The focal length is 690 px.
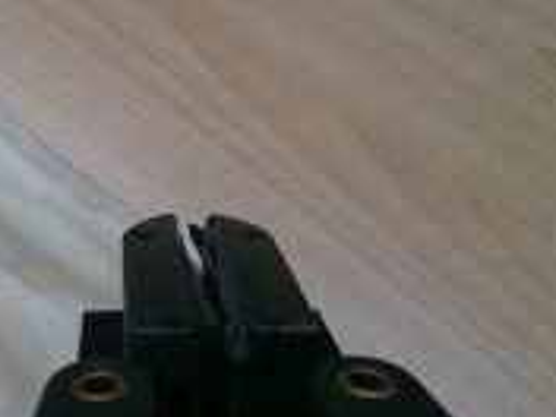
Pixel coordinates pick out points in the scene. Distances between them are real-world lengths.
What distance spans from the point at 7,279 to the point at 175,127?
60 mm

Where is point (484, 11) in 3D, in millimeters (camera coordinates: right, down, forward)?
(57, -56, 211)

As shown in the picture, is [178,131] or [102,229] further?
[178,131]

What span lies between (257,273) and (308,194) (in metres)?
0.081

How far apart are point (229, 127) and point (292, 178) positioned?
2.1 cm

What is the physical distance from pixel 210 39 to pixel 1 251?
0.280 ft

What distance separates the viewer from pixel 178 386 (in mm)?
76

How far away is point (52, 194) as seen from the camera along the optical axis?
14.6 cm

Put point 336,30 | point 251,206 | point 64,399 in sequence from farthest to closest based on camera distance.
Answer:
point 336,30 > point 251,206 > point 64,399

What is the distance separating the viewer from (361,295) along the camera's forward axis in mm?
156

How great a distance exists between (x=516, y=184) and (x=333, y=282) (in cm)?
5.4

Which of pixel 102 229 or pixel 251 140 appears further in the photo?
pixel 251 140

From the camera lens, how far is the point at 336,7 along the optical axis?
20.4 centimetres

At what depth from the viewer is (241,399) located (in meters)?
0.076

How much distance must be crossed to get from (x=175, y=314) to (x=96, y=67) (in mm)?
118

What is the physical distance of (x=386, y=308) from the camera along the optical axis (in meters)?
0.156

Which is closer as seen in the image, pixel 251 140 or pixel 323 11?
pixel 251 140

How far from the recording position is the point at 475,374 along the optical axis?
15.1cm

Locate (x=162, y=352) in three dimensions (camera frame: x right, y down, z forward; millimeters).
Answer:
(-13, 16, 75)

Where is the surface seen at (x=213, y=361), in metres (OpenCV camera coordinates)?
(-0.008, 0.018, 0.082)

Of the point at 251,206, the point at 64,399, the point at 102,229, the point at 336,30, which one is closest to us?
the point at 64,399

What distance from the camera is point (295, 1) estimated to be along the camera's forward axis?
202 millimetres

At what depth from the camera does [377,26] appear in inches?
7.94
